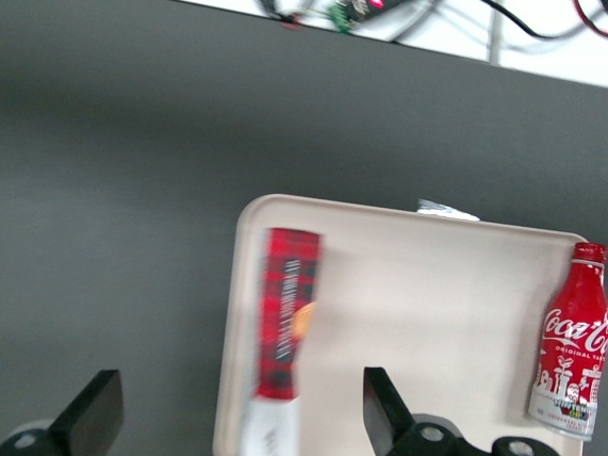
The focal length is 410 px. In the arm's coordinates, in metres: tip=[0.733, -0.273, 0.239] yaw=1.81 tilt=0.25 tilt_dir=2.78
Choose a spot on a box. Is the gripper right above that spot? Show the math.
Box: at (286, 319)
Going straight down, the gripper lands at: (222, 304)
Offset right in the picture ~ 0.041 m
Offset up in the picture ~ 0.001 m
Picture right, in the arm's axes = (cos(yaw), sin(yaw)) = (cos(1.81), sin(1.81)) = (-0.237, 0.972)
Picture up, in the arm's axes = (-sin(yaw), cos(yaw)) = (-0.972, -0.237)
Move = offset right * picture right + offset up * picture up = 0.041 * (-0.237, 0.972) + 0.001 * (-0.972, -0.237) = (-0.011, 0.040) m
Target = tip + move = (0.733, -0.273) + (-0.011, 0.040) = (0.722, -0.233) m
Length of the move = sqrt((-0.011)**2 + 0.040**2) = 0.041 m
Lined up (within 0.02 m)? 0.041 >= 0.02, so no
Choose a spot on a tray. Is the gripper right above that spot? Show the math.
Tray: at (406, 329)
Going straight down, the gripper lands at: (222, 304)
Offset right in the picture ~ 0.182 m
Offset up in the picture ~ -0.031 m
Picture right, in the arm's axes = (cos(yaw), sin(yaw)) = (cos(1.81), sin(1.81)) = (-0.237, 0.972)
Picture up, in the arm's axes = (-sin(yaw), cos(yaw)) = (-0.972, -0.237)
Move = offset right * picture right + offset up * picture up = 0.182 * (-0.237, 0.972) + (-0.031) * (-0.972, -0.237) = (-0.013, 0.184) m
Target = tip + move = (0.733, -0.273) + (-0.013, 0.184) = (0.720, -0.089) m
Length of the move = sqrt((-0.013)**2 + 0.184**2) = 0.184 m
Lined up (within 0.02 m)? 0.184 >= 0.02, so no
